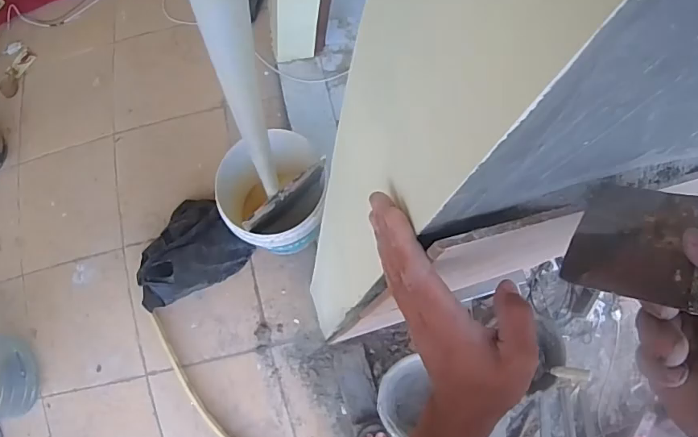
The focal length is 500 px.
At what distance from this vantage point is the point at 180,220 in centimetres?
128.9

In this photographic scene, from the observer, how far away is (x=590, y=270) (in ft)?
0.750

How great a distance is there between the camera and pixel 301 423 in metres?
1.370

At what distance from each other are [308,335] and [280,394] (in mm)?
196

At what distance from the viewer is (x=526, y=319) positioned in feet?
0.972

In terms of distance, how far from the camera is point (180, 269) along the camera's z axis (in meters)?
1.246

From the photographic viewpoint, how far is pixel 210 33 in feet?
0.881

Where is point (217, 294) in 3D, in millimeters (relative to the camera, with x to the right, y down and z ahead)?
(-396, 218, 1432)

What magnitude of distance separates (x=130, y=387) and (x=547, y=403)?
132.3cm

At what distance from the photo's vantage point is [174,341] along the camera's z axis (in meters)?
1.388

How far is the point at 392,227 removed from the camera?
1.000 ft

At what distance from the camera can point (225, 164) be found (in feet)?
3.977

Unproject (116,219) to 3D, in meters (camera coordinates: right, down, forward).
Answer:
(-0.742, -0.012, 1.458)

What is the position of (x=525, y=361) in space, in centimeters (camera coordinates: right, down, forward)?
(11.1, 8.9, 28.9)
